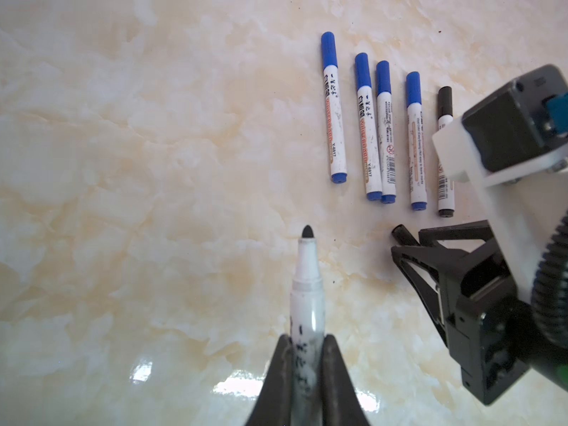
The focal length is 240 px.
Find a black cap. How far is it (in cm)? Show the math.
Position in the image: (445, 110)
Opposite edges: (444, 86), (445, 114)
Apparent size = √((445 - 444)² + (114 - 86)²) = 28 px
Real size ≈ 3.1 cm
Distance from the camera = focal length × real size / apparent size = 240 × 3.1 / 28 = 26.6 cm
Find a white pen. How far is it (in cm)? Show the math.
Position in the image: (308, 315)
Opposite edges: (290, 325), (324, 325)
Apparent size = 324 - 290 = 34 px
Real size ≈ 1.2 cm
Distance from the camera = focal length × real size / apparent size = 240 × 1.2 / 34 = 8.5 cm
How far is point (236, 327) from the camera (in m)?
0.173
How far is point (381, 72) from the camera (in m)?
0.240
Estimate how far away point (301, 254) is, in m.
0.087
